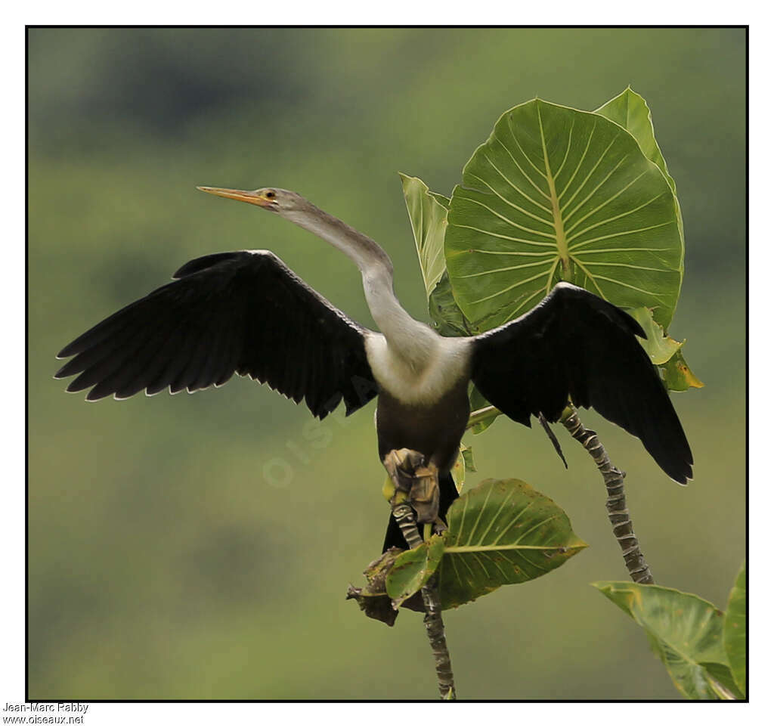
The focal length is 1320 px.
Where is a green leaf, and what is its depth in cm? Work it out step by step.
Position in the image: (561, 218)
Edge pixels: (450, 215), (677, 220)
Apparent size = sqrt((677 - 450)^2 + (220 - 215)^2) = 227 px
Actual size: about 37.8 cm
Distance from the camera = focal length * actual size / apparent size = 1320 * 37.8 / 227 = 219.8 cm
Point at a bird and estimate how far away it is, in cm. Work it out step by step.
Position in the image: (375, 363)
Edge pixels: (87, 330), (667, 396)
Apparent size = sqrt((667 - 87)^2 + (396 - 330)^2) = 584 px
Actual size: about 96.2 cm
Distance from the camera = focal length * actual size / apparent size = 1320 * 96.2 / 584 = 217.4 cm
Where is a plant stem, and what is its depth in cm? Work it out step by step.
Position in the image: (429, 608)
Edge pixels: (404, 503), (453, 699)
Apparent size = sqrt((453 - 404)^2 + (699 - 503)^2) = 202 px
Actual size: about 32.2 cm
Distance from the camera = focal length * actual size / apparent size = 1320 * 32.2 / 202 = 210.4 cm
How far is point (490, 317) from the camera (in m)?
2.316
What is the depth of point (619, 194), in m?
2.153
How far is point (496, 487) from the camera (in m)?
2.040
